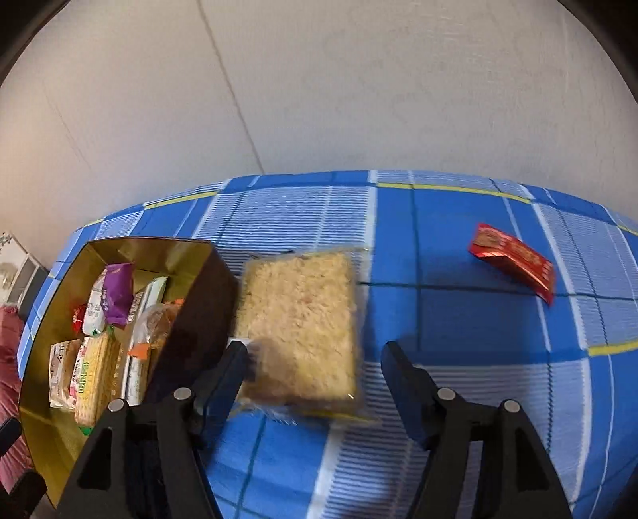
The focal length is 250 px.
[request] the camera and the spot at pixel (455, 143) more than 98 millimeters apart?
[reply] yes
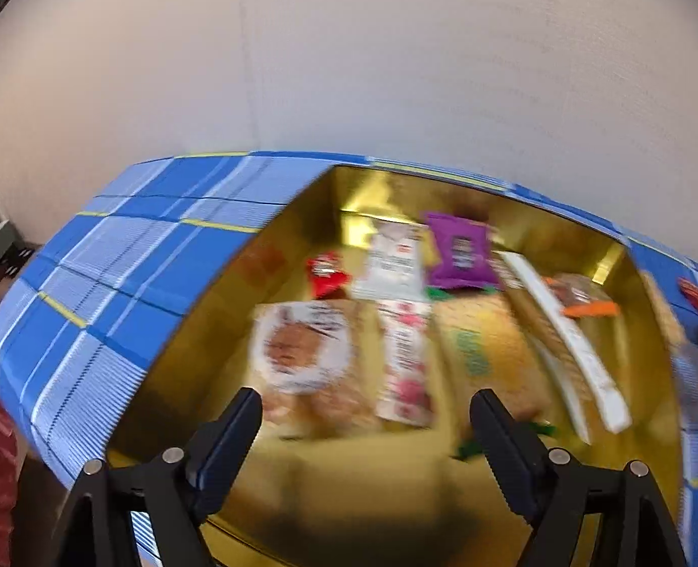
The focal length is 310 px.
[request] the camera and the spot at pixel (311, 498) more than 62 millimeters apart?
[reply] yes
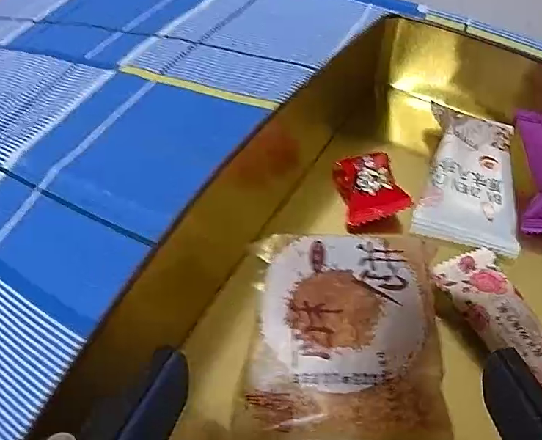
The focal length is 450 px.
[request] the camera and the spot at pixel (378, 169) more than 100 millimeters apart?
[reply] yes
